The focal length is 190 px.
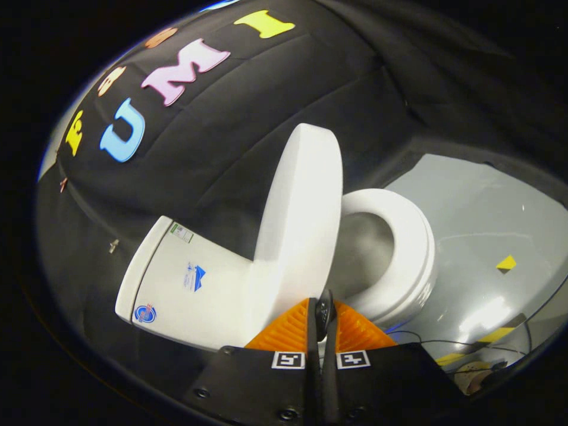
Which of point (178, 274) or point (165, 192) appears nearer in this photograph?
point (178, 274)

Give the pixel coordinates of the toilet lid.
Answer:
[300,219]

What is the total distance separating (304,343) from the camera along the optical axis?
0.077 m

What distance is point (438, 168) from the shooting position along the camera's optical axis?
638 millimetres

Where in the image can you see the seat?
[411,248]

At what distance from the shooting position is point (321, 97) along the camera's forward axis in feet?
2.117

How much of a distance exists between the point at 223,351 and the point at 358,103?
2.983ft

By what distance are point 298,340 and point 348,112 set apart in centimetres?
86.3

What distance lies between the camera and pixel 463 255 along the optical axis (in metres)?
0.380

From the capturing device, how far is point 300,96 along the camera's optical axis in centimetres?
64.2

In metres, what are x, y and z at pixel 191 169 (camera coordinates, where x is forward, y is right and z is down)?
(0.790, -0.422, -0.223)

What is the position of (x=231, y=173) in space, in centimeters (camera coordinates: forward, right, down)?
(82.0, -23.6, -19.7)

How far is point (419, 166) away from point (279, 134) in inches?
25.94

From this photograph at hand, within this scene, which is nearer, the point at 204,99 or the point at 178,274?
the point at 178,274

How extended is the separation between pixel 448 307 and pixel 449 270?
0.133 m

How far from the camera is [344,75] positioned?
0.585 m

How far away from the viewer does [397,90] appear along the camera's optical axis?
60.6cm

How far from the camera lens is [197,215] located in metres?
0.927

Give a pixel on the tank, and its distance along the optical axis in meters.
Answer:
[185,281], 0.382 meters

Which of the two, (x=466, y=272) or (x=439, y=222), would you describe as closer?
(x=466, y=272)
